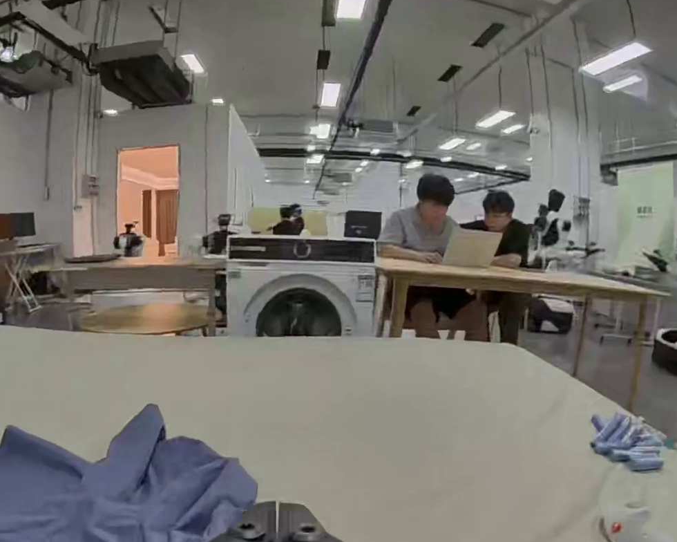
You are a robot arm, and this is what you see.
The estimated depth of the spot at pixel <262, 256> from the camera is 59 in.
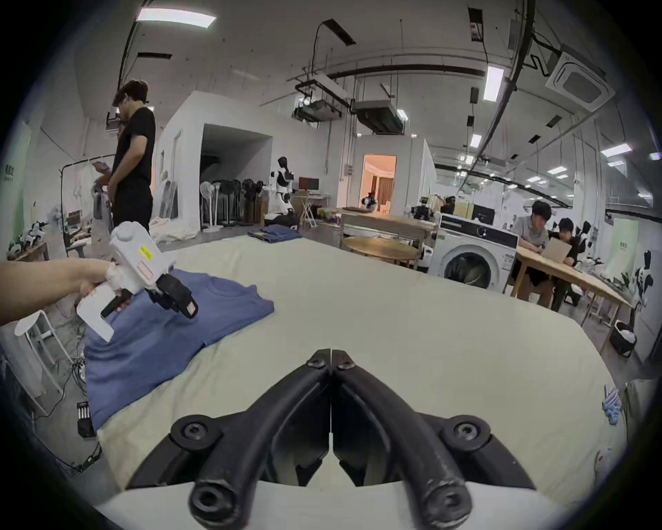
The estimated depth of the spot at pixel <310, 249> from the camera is 40 in.
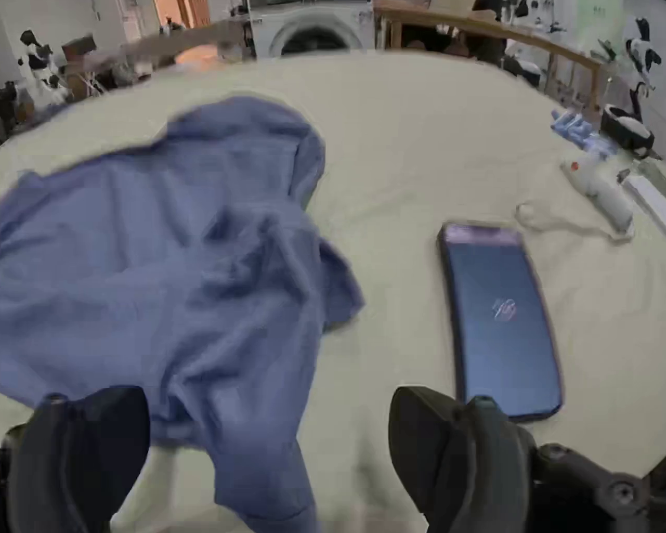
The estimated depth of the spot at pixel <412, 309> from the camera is 7 in.
